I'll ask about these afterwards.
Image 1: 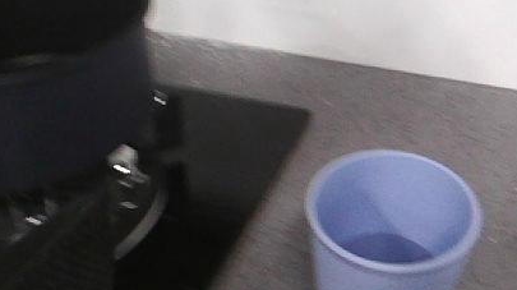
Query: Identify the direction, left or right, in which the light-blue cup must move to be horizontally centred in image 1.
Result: left
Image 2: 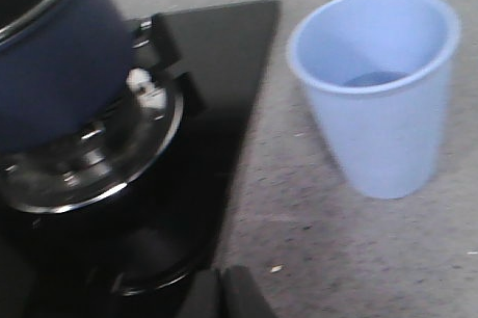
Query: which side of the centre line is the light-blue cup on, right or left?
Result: right
